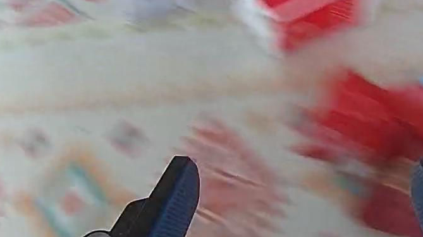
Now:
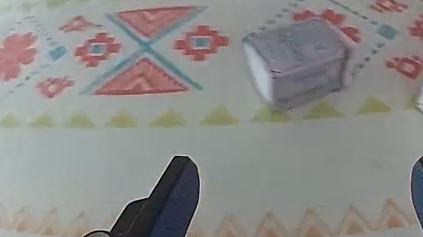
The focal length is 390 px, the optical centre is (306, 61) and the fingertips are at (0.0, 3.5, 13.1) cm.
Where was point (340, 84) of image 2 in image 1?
[181, 7]
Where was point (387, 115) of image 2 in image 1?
[213, 26]
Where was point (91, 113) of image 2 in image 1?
[16, 38]
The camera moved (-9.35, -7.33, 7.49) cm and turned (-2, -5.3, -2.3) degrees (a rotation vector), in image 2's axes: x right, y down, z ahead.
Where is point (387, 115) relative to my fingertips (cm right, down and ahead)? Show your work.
Match in image 1: (213, 26)
Lens distortion: small
Without the rotation = (213, 26) rotated by (2, 5.3, 2.3) degrees = (252, 10)
Disparity in x = 252 − 387 = -135 px
Pixels from centre = 252 − 306 = -54 px
Depth = (focal length × move right − pixels from centre × move ahead) / disparity = (390 × (-9.35) − (-54) × 7.49) / (-135) = (-3646.5 − (-404.46)) / (-135) = -3242.04 / (-135) = 24.0 cm
Right of the camera = (x − centre x) × depth / focal length = (387 − 306) × 24.0 / 390 = 5.0 cm
Down from the camera = (y − centre y) × depth / focal length = (115 − 61) × 24.0 / 390 = 3.3 cm
From the fingertips = (right, down, depth) − fingertips = (5.0, 3.3, 24.0) − (0.0, 3.5, 13.1) = (5.0, -0.2, 10.9) cm
Would closing now pinch that exact spot? no
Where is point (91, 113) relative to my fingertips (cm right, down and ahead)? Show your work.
Match in image 1: (16, 38)
Lens distortion: too large to triangulate
Estimated depth ≈ 22.3 cm
Right of the camera ≈ -13.9 cm
Down from the camera ≈ 3.3 cm
From the fingertips = (right, down, depth) − fingertips = (-13.9, 3.3, 22.3) − (0.0, 3.5, 13.1) = (-13.9, -0.2, 9.2) cm
Would closing now pinch that exact spot? no
